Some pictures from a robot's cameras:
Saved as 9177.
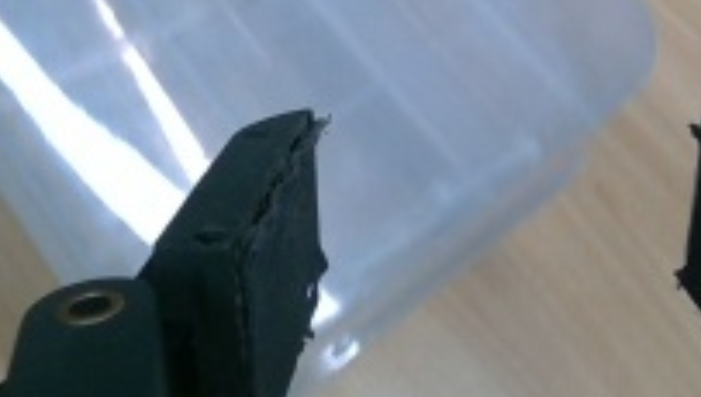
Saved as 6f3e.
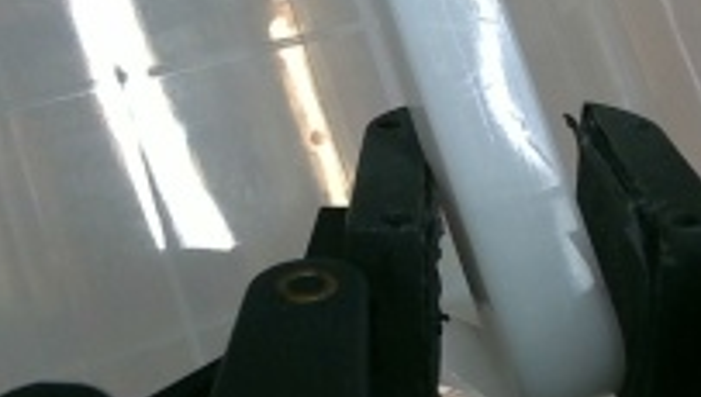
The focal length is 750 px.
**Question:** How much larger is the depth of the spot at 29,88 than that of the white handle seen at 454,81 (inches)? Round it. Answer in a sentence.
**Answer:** The gap is 8 inches.

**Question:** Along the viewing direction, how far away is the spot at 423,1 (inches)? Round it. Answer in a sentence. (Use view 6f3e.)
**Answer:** The depth is 4 inches.

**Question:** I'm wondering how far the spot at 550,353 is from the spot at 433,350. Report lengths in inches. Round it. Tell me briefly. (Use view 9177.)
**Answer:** Roughly 2 inches.

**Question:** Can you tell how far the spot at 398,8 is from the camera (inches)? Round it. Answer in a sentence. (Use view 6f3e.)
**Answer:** I'd say 4 inches.

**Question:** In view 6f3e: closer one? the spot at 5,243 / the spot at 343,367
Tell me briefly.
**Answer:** the spot at 343,367

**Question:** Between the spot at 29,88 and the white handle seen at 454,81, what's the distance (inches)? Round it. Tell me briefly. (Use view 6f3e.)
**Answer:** approx 10 inches

